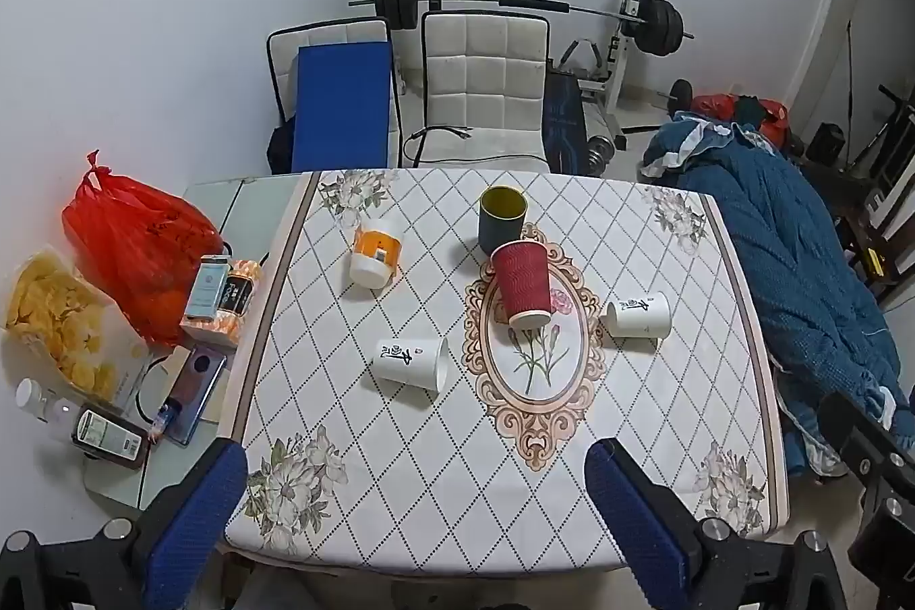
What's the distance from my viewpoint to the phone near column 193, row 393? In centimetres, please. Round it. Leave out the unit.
58
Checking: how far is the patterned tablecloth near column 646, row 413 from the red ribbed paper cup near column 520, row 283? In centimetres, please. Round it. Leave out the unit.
27
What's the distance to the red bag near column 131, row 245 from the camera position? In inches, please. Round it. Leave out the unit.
21
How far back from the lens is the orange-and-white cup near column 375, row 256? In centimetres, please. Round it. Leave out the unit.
61
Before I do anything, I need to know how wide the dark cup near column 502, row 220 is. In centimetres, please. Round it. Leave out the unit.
7
